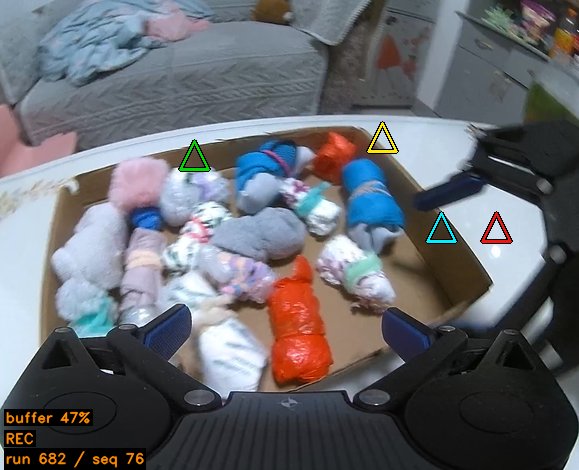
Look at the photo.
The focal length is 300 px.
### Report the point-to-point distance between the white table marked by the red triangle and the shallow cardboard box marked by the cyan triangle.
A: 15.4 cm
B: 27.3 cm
A: 15.4 cm

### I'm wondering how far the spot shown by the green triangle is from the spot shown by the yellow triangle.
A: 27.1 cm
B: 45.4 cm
A: 27.1 cm

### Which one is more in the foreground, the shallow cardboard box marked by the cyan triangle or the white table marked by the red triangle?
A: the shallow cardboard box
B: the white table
A: the shallow cardboard box

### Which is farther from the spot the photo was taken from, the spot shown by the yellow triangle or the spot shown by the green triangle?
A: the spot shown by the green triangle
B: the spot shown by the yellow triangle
B: the spot shown by the yellow triangle

